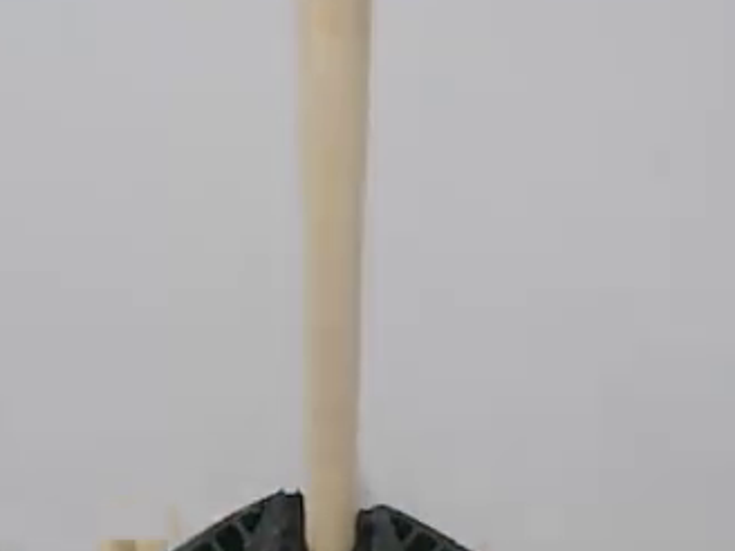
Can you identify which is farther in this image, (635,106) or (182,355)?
(182,355)

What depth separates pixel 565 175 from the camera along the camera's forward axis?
1.213ft

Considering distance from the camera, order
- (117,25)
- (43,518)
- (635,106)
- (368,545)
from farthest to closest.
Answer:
(43,518) > (117,25) > (635,106) > (368,545)

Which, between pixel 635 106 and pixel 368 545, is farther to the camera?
pixel 635 106

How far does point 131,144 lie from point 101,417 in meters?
0.123

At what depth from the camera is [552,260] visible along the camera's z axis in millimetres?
378

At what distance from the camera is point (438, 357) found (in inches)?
15.72

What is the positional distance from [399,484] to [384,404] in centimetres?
3.6

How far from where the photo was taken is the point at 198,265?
421mm

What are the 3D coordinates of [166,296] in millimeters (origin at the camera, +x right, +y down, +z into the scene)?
(-84, 9, 428)

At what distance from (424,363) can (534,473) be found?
62mm

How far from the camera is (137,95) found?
1.352 feet

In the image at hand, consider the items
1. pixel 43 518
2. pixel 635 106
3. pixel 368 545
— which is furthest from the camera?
pixel 43 518

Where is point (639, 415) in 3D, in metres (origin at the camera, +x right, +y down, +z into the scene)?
(0.104, 0.054, 0.381)

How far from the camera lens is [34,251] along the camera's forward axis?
440 mm

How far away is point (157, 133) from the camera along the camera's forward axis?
16.28 inches

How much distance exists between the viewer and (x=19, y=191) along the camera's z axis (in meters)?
0.436

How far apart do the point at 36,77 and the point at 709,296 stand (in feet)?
0.916

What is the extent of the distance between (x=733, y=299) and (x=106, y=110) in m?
0.255

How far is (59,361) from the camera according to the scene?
1.476ft

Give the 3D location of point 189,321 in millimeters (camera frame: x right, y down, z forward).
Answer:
(-75, 19, 428)

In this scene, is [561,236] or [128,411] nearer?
[561,236]

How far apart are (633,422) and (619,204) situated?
84 millimetres
